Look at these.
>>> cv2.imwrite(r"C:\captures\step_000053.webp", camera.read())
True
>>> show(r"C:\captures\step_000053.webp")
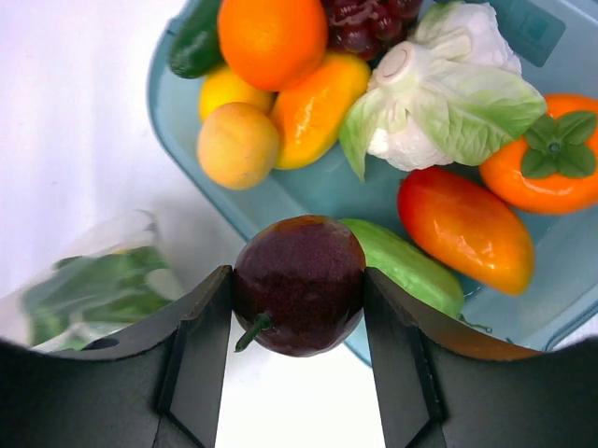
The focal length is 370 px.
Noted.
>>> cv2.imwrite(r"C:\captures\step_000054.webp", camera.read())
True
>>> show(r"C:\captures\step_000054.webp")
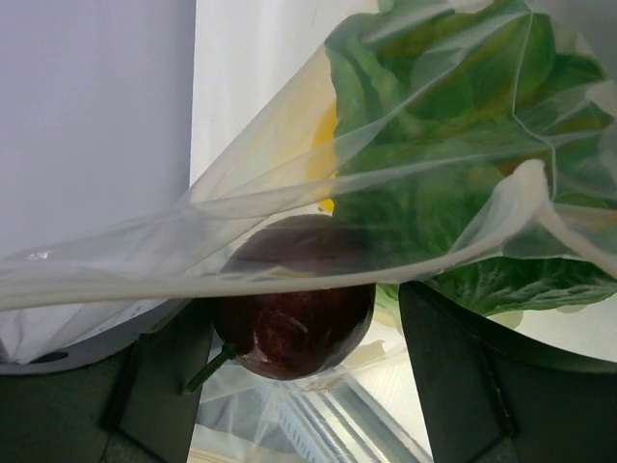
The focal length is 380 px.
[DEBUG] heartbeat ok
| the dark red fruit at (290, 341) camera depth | 0.113m |
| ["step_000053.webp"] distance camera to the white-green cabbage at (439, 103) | 0.222m |
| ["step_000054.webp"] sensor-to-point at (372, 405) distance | 0.350m |
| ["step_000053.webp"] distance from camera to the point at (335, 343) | 0.136m |
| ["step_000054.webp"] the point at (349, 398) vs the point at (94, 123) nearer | the point at (349, 398) |
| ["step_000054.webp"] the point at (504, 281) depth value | 0.137m |
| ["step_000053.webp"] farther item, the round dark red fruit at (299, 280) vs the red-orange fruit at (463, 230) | the red-orange fruit |
